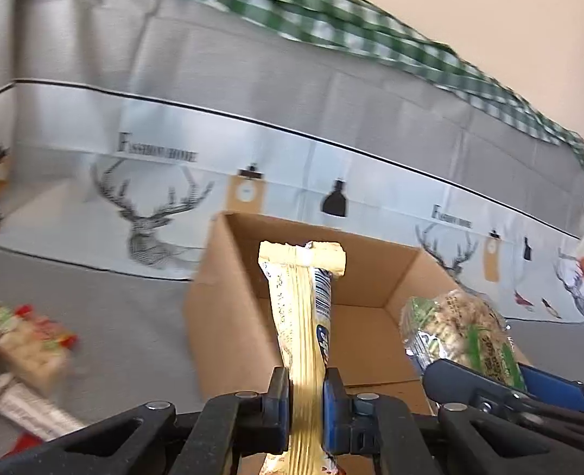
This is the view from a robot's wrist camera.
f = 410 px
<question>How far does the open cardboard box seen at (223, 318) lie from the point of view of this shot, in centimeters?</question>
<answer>31.8 centimeters</answer>
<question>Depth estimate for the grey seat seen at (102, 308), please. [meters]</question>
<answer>0.389 meters</answer>
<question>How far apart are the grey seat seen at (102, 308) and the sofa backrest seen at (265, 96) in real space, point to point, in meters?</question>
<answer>0.412 meters</answer>
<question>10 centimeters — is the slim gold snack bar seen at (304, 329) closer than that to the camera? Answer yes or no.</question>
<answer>No</answer>
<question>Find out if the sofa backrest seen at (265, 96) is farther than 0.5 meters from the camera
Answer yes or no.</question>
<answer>Yes</answer>
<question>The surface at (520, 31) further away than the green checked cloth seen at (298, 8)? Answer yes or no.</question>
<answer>Yes</answer>
